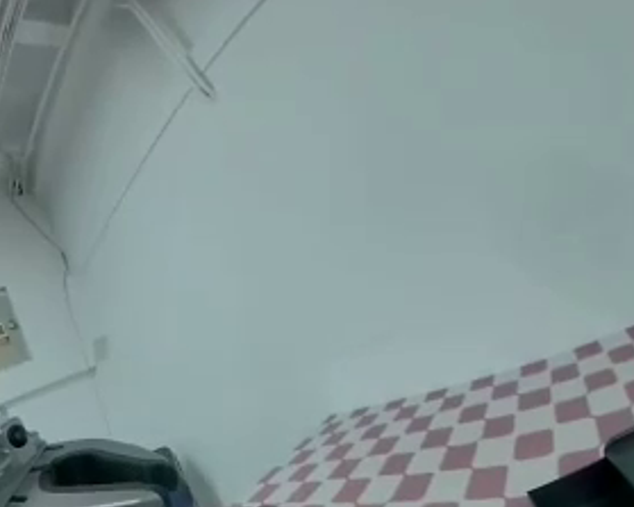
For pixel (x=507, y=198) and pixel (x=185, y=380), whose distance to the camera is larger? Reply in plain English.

Between pixel (x=185, y=380) and pixel (x=507, y=198), the one that lies farther from the camera is pixel (x=185, y=380).

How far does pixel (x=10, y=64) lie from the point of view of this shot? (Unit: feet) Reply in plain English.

The camera sees pixel (x=10, y=64) at a depth of 5.0 feet.

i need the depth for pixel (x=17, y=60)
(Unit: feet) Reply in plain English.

The camera is separated from pixel (x=17, y=60) by 5.0 feet.

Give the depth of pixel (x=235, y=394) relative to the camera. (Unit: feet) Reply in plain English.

The camera sees pixel (x=235, y=394) at a depth of 4.6 feet.

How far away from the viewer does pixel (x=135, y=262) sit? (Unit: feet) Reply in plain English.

The range from the camera to pixel (x=135, y=262) is 5.5 feet.

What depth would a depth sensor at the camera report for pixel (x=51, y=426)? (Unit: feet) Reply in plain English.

From the lens, pixel (x=51, y=426) is about 5.2 feet away.

